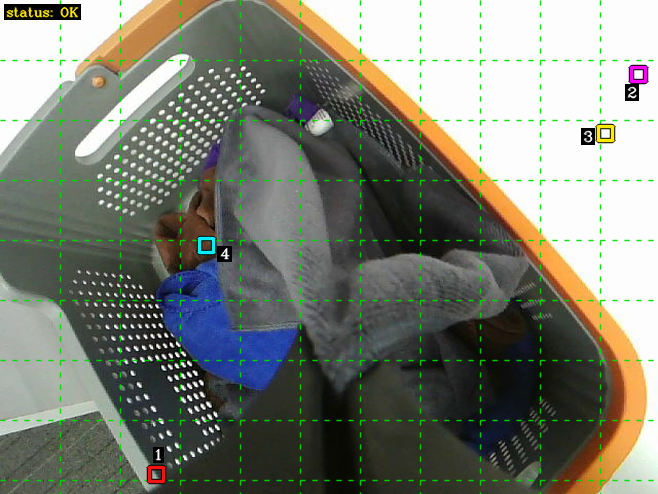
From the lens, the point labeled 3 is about 0.427 m away.
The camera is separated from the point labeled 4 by 0.409 m.
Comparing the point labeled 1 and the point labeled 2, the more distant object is the point labeled 2.
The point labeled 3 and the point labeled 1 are 0.423 m apart.
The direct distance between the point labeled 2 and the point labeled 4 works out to 0.386 m.
